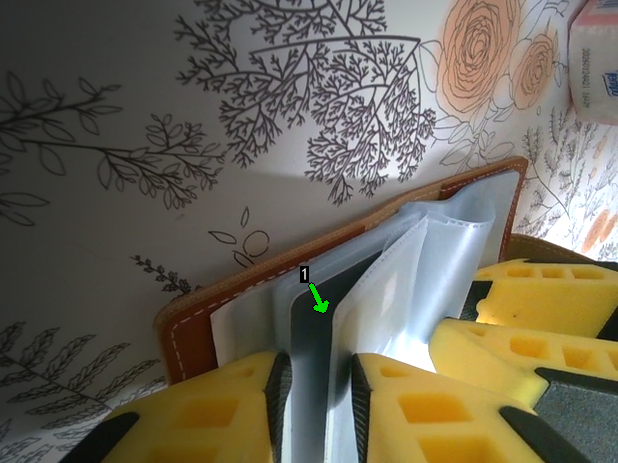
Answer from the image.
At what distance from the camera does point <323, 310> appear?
9.7 cm
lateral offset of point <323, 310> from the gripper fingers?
Right by 0.1 cm
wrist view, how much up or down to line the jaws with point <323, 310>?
Up by 1.2 cm
